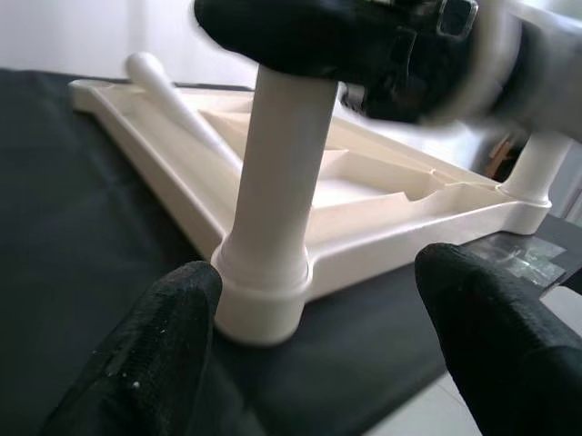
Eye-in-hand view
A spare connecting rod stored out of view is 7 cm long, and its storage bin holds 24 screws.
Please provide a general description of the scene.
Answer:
A cream-coloured plastic frame with cylindrical posts rests on a black surface. A dark gripper-like object is at the top of the near post, and two black fingers extend into view from the lower edges. The background is bright and blurred.
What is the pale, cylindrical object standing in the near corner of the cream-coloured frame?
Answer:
It is a smooth plastic post or leg.
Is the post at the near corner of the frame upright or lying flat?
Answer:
Upright.
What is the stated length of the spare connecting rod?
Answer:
The spare connecting rod is stated to be 7 cm long.
Can you estimate how far the socket at (264, 290) is from point (535, 179)? Measure in inches. Round it. Digits only.
Answer:
14
please estimate depth for the socket at (264, 290)
Measure in inches. Round it. Digits only.
Answer:
7
